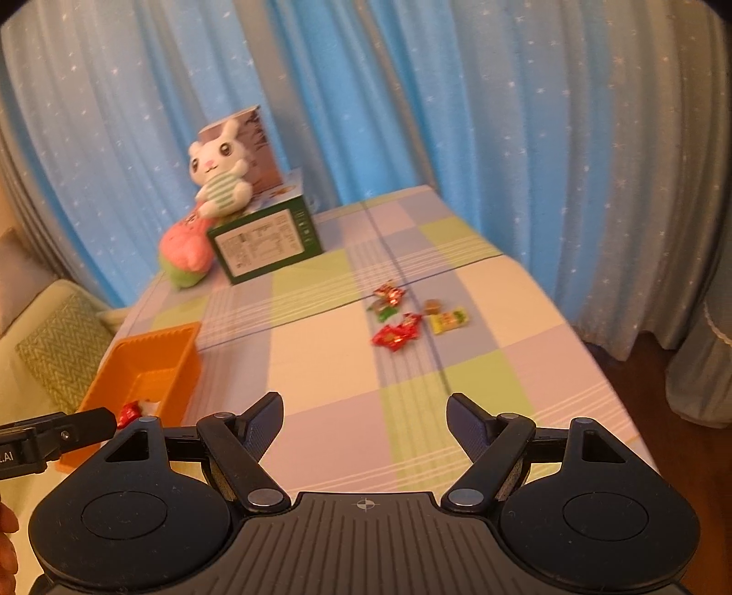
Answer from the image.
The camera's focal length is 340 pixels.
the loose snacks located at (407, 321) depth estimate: 43.2 cm
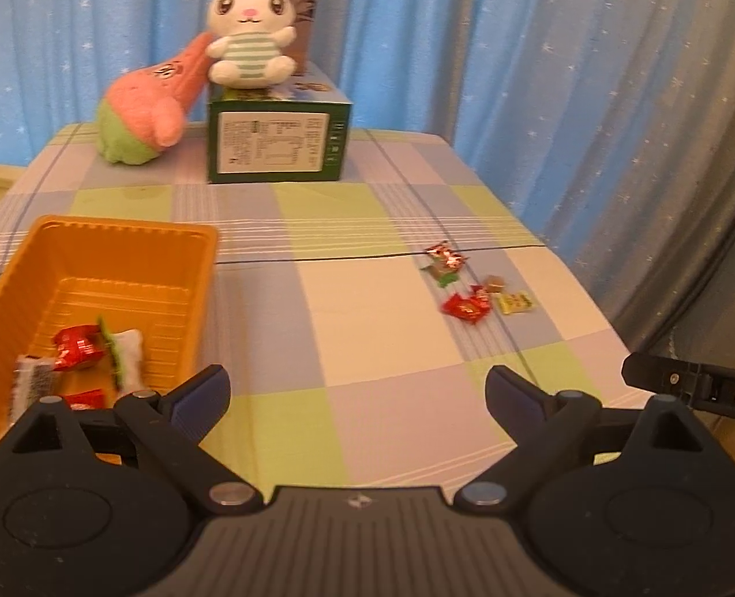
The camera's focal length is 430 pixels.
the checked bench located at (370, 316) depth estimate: 45.6 cm
